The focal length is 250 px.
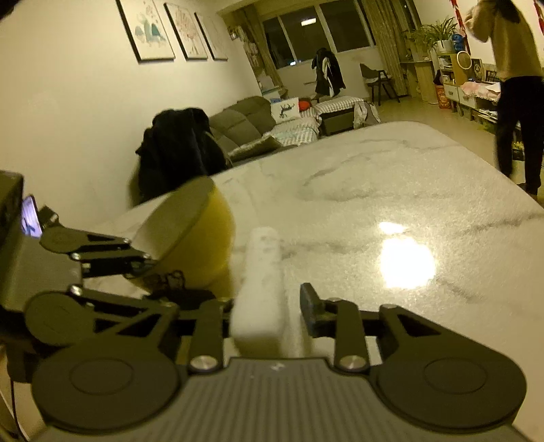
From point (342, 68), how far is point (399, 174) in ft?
13.933

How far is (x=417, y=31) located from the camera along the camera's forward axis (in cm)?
247.2

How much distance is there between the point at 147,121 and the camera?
1246mm

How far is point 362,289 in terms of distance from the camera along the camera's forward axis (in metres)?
0.168

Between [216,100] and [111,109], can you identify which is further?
[216,100]

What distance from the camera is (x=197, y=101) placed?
5.911ft

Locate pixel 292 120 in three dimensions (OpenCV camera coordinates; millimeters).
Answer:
(135, -1173, 2617)

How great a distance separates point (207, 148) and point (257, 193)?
2.741 ft

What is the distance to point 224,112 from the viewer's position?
2.071 meters

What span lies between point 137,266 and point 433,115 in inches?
138.05

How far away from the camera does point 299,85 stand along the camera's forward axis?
3.692 metres

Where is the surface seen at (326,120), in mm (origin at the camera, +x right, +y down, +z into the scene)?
(556, -1283, 2817)

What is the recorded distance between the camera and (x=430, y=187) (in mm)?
236

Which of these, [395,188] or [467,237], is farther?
[395,188]

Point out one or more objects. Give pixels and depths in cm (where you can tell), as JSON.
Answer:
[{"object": "white sponge", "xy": [262, 289]}, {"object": "sofa", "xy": [245, 125], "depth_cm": 208.5}, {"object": "bright light glare", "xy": [405, 261], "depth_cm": 17.4}, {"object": "marble table", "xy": [391, 190], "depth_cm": 25.7}, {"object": "dark coat", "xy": [177, 149], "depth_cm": 99.7}, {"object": "person", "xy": [510, 85]}]

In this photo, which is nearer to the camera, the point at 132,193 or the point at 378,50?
the point at 132,193

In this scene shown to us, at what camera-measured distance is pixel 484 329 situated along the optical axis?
10.4cm

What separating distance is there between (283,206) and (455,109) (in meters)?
3.542
